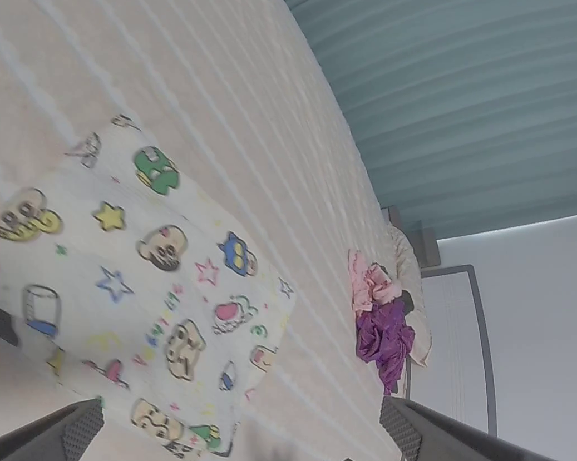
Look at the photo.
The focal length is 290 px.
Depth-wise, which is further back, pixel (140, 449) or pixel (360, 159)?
Pixel (360, 159)
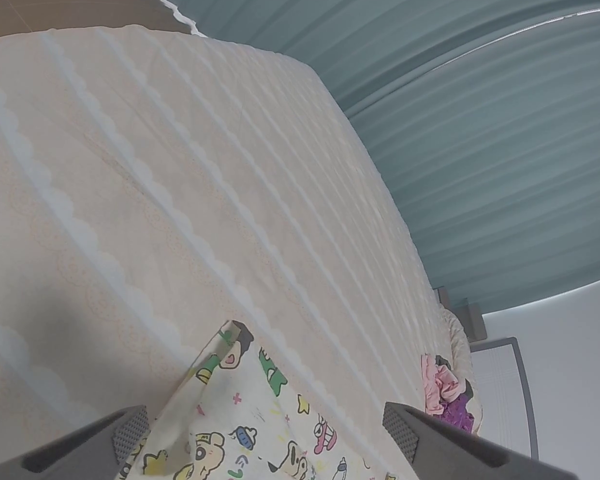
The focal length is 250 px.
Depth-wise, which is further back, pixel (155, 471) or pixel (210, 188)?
Pixel (210, 188)
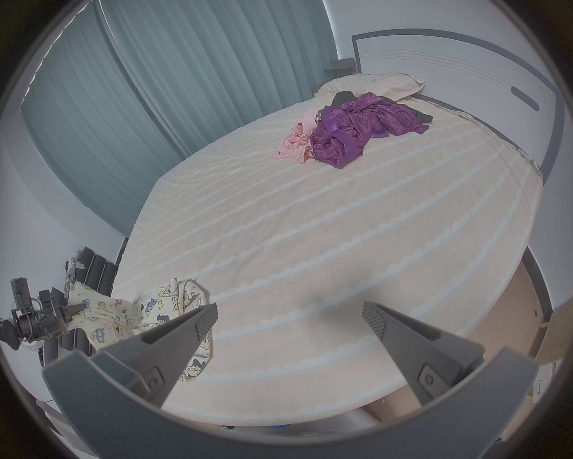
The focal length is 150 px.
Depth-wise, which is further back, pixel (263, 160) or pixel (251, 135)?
Pixel (251, 135)
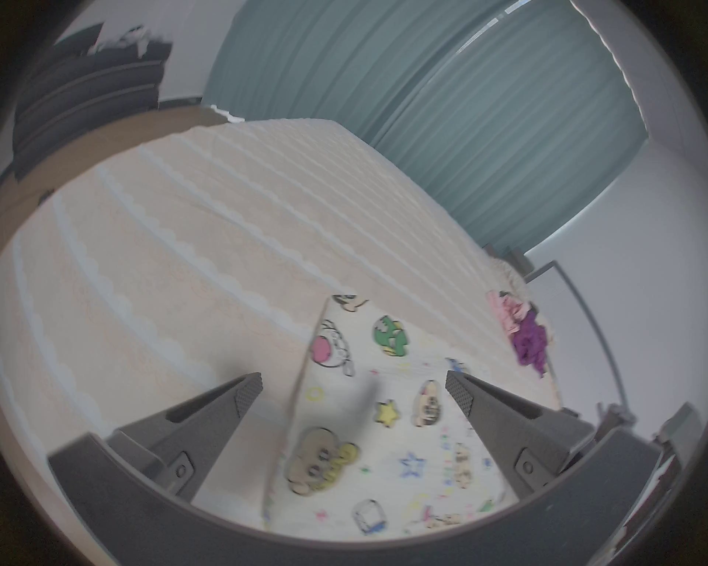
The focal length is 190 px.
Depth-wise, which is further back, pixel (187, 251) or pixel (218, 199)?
Pixel (218, 199)
